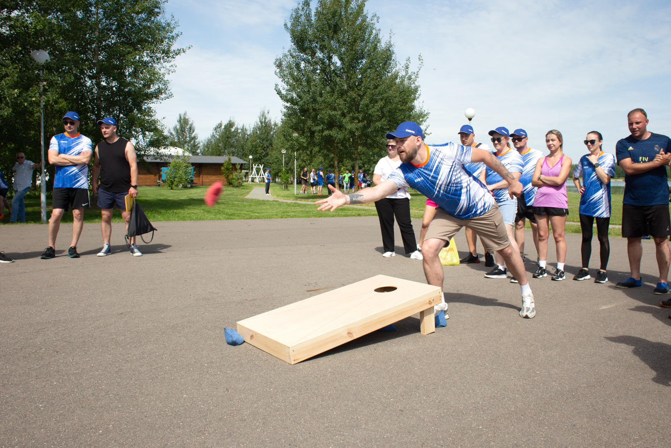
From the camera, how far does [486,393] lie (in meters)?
3.09

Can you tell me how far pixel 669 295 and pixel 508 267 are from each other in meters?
2.69

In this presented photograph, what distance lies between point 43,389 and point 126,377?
0.52 m

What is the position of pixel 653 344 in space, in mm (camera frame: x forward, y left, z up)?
(4098, -2926, -1106)

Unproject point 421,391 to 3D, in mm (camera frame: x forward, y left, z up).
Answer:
(3104, -596, -1167)

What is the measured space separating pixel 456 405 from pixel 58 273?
616 cm

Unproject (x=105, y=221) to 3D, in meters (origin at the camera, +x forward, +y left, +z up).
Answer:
(8.07, 4.16, 0.05)

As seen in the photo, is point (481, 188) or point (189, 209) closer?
point (481, 188)

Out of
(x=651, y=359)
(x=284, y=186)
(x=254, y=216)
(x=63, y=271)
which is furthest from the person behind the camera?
(x=284, y=186)

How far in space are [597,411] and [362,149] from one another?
111 ft

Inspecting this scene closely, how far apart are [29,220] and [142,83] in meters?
9.40

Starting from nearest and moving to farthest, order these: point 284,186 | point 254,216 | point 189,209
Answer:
point 254,216, point 189,209, point 284,186

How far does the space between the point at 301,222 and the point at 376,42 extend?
74.1ft

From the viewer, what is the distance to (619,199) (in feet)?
113

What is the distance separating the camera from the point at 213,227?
13242mm

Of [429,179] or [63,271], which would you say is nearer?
[429,179]

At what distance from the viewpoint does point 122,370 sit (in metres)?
3.40

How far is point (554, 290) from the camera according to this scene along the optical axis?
6176mm

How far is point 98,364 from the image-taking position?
3486mm

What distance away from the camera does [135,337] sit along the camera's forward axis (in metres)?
4.08

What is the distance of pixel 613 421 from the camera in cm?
276

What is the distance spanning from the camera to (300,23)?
3209cm
